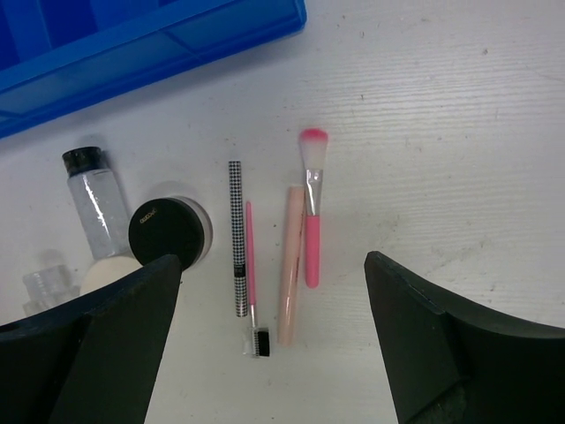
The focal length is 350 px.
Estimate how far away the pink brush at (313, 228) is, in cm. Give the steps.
Actual size ≈ 12.4 cm
Edge pixels: (313, 129), (313, 288)
Size in the image = 288 - 129 = 159 px
Depth = focal length × actual size / size in the image = 350 × 12.4 / 159 = 27.3 cm
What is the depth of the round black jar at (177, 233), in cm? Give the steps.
Actual size ≈ 6.6 cm
Edge pixels: (129, 233), (212, 233)
Size in the image = 212 - 129 = 83 px
Depth = focal length × actual size / size in the image = 350 × 6.6 / 83 = 27.8 cm
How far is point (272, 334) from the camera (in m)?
0.296
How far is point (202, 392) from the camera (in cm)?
31.6
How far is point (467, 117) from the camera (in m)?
0.246
